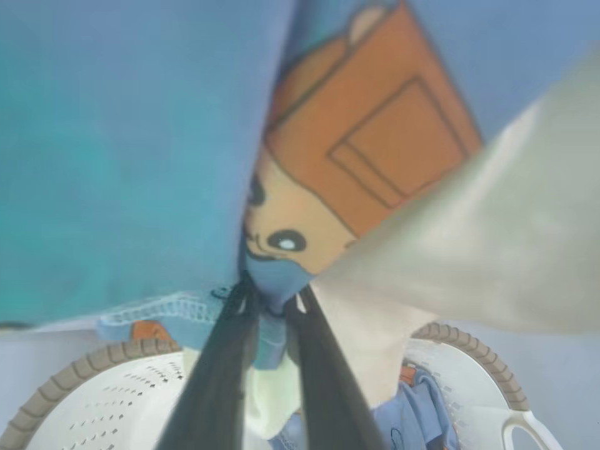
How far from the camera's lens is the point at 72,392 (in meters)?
0.12

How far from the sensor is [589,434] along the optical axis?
0.37 m

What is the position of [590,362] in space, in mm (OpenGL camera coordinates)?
(376, -179, -411)

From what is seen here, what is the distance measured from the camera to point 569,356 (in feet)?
1.32

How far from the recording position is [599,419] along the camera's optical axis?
0.38 metres

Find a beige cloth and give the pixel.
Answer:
[537, 219]

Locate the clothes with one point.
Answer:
(368, 144)

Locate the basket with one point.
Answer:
[62,378]

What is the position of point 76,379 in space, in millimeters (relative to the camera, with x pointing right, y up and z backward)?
(-93, -65, -121)

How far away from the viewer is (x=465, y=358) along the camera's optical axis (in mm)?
196

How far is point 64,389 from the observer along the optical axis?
4.64 inches

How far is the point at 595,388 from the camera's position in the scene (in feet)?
1.30

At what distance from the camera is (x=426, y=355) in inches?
8.08
